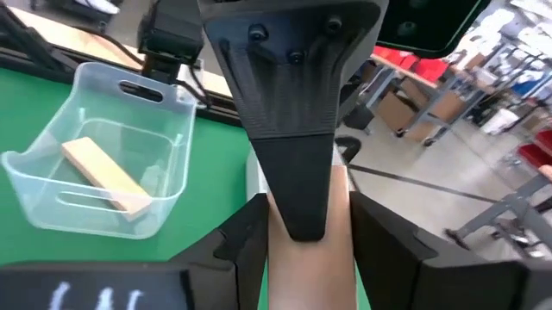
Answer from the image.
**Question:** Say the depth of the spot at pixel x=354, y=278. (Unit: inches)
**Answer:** 3.5

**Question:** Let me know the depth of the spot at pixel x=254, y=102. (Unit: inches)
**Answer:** 3.4

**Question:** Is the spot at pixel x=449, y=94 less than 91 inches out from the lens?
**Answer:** No

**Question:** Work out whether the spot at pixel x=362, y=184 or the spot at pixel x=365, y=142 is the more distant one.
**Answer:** spot at pixel x=365, y=142

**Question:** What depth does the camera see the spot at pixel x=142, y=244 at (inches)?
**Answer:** 11.3

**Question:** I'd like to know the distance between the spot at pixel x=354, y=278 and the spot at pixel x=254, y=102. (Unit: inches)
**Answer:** 2.5

